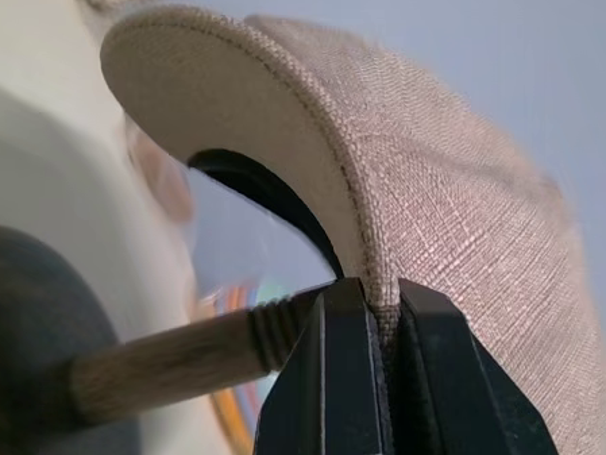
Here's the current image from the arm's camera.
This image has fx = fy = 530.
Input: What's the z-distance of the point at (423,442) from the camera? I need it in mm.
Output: 63 millimetres.
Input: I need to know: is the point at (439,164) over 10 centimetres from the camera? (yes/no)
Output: Yes.
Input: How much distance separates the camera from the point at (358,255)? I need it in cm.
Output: 8.9 centimetres.
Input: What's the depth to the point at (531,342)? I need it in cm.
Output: 12.4 centimetres.
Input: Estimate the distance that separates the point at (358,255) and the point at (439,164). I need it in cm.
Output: 5.2 centimetres.
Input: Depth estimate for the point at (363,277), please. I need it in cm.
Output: 8.7 centimetres.
